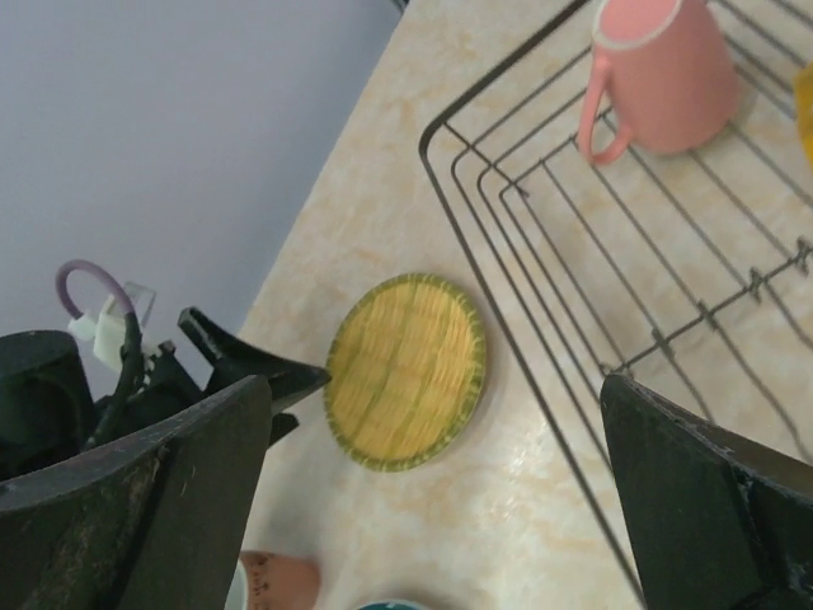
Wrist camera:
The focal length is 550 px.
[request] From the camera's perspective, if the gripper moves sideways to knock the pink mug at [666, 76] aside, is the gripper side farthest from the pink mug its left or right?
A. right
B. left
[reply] B
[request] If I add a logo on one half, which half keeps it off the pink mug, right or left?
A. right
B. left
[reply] B
